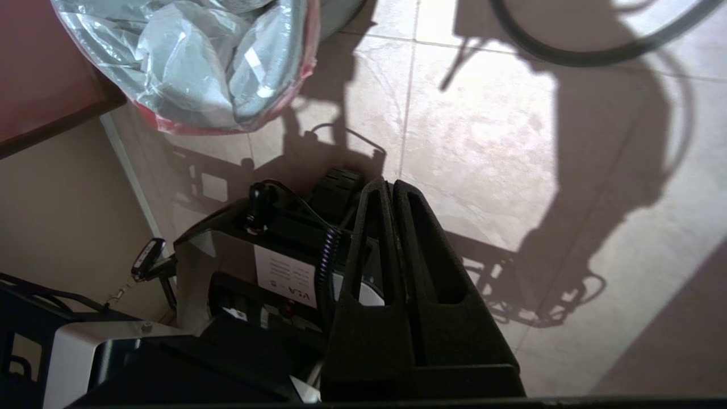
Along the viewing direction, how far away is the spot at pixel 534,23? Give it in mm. It's roughly 453 mm from the lens.
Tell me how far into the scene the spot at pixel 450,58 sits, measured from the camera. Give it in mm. That's 513 mm.
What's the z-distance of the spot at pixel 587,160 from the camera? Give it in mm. I'd estimate 525 mm.
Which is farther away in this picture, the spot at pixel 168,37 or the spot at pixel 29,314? It would be the spot at pixel 29,314.
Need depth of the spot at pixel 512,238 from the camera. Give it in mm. Roughly 648 mm.
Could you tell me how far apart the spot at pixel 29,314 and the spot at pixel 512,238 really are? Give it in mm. Approximately 689 mm.
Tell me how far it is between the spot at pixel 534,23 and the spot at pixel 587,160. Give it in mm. Just about 210 mm.
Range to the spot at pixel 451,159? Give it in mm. Around 601 mm.
